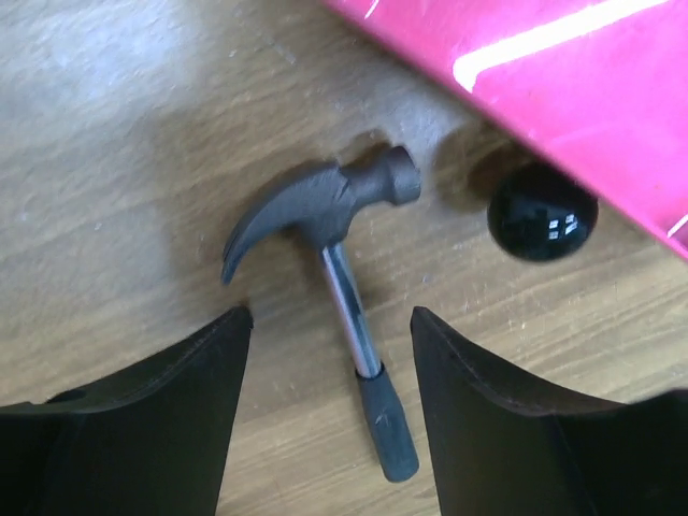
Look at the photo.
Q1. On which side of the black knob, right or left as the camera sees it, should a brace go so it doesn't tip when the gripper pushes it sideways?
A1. right

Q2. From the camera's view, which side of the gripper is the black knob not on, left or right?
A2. left

